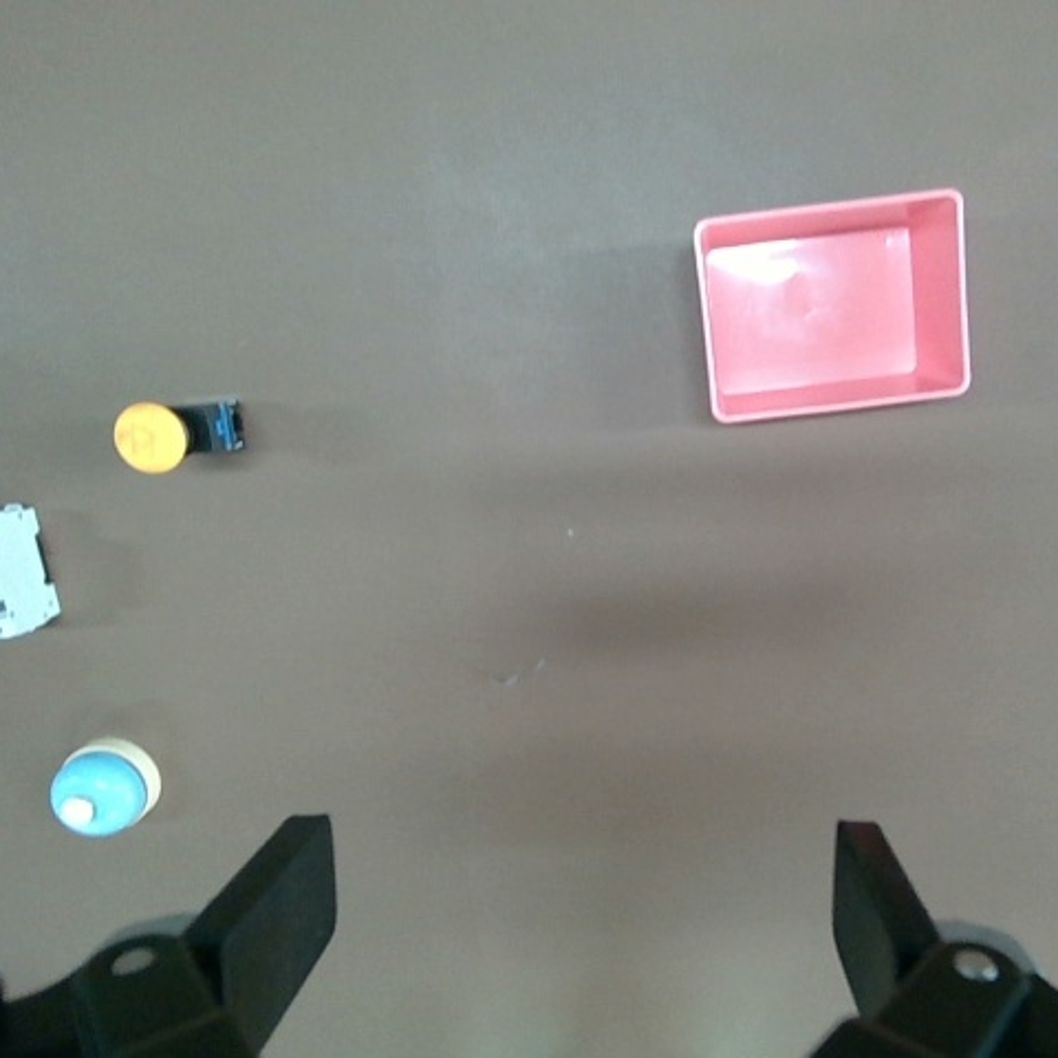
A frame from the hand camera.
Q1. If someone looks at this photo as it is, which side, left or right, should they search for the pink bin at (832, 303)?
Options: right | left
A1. right

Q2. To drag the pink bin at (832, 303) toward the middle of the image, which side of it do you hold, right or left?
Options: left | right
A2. left

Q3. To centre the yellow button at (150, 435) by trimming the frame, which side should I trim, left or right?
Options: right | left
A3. right

